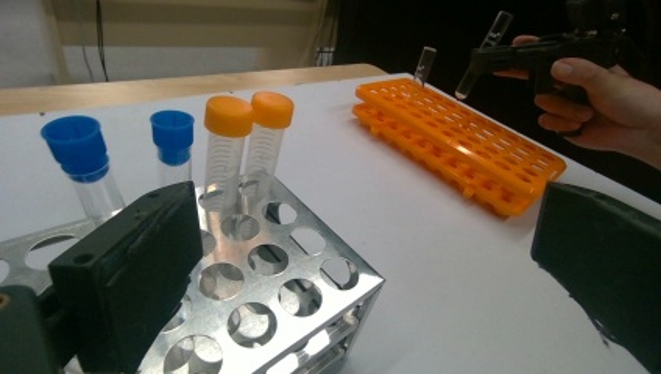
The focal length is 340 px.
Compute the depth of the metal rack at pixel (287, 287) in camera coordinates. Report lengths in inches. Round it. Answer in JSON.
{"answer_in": 6}
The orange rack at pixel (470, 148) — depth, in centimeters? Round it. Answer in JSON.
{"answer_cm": 36}
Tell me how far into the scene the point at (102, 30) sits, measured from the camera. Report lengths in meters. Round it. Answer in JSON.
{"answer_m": 1.26}
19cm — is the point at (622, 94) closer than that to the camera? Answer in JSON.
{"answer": false}
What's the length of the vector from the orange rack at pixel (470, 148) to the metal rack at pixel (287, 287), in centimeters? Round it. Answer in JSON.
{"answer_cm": 28}
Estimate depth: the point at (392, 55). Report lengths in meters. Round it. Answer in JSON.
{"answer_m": 1.44}
